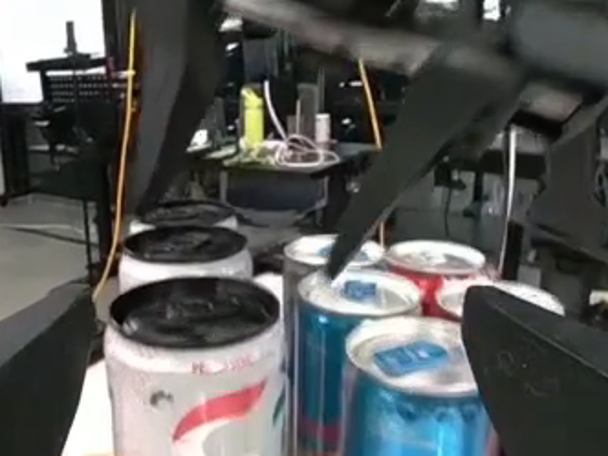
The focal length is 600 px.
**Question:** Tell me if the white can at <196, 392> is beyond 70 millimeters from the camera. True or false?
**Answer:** true

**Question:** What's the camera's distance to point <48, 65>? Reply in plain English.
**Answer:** Estimated at 2411 millimeters.

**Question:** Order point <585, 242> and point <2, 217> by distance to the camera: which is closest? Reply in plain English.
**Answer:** Point <585, 242> is closest.

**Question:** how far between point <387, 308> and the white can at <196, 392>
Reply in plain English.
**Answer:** Best guess: 106 millimeters.

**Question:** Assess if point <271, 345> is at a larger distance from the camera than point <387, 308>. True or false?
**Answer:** false

